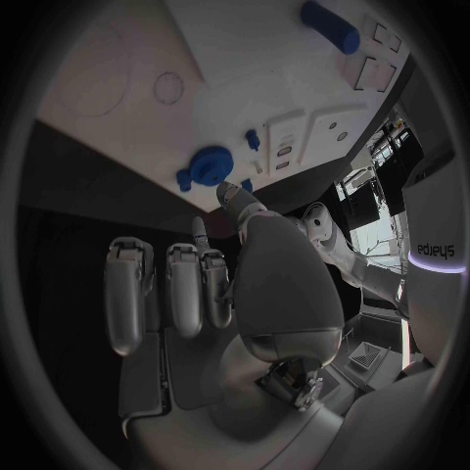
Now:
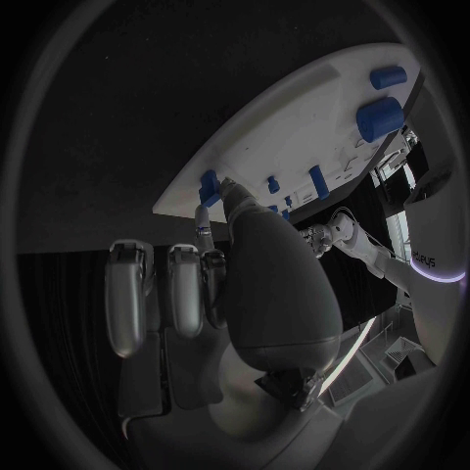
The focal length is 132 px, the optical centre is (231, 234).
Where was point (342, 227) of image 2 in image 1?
[322, 221]
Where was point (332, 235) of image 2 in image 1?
[308, 232]
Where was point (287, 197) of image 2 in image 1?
[250, 130]
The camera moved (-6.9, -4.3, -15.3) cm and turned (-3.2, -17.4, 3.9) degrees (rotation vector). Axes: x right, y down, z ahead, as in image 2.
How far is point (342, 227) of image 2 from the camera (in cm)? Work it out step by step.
Same point in image 1: (322, 221)
Lens distortion: too large to triangulate
Depth by eye ≈ 37.0 cm
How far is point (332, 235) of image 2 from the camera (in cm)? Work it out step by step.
Same point in image 1: (308, 232)
Lens distortion: too large to triangulate
Depth by eye ≈ 40.4 cm
